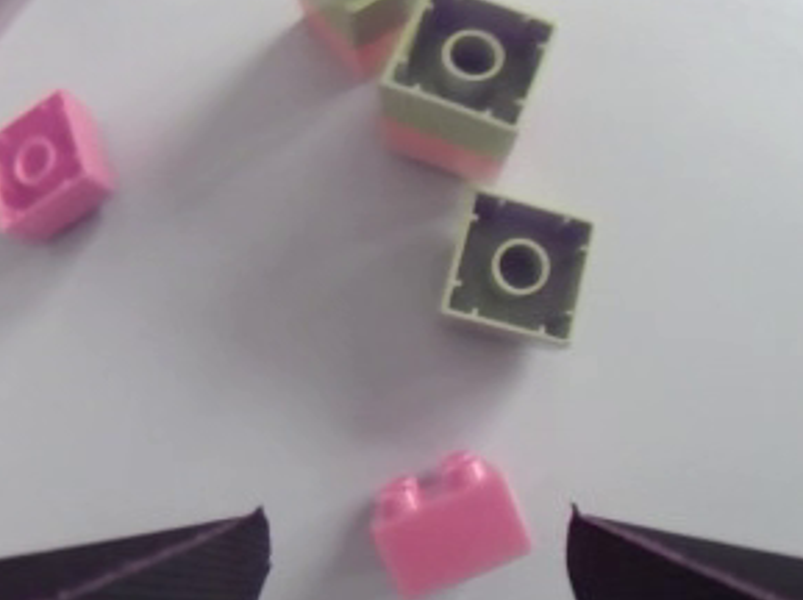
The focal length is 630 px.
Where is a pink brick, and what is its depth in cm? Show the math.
Pixel: (451, 531)
Edges: (378, 552), (511, 495)
Span in the image = √((511 − 378)² + (552 − 495)²) = 145 px
True span ≈ 3.1 cm
Depth = focal length × true span / span in the image = 630 × 3.1 / 145 = 13.5 cm
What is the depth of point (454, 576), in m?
0.132
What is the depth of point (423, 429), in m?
0.164
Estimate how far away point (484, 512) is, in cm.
13.2
